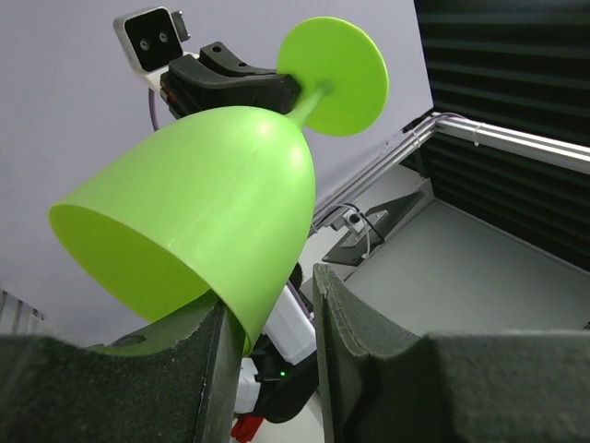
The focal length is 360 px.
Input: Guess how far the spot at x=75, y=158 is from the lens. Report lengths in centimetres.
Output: Around 56.3 cm.
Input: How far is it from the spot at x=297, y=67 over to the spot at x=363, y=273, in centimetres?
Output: The distance is about 294.6 cm.
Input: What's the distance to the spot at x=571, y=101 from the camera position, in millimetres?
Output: Approximately 1754 mm.
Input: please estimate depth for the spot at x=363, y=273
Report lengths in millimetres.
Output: Its depth is about 3071 mm.
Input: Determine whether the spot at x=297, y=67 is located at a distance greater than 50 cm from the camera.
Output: no
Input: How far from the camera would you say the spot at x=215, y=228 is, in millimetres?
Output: 106 mm from the camera.
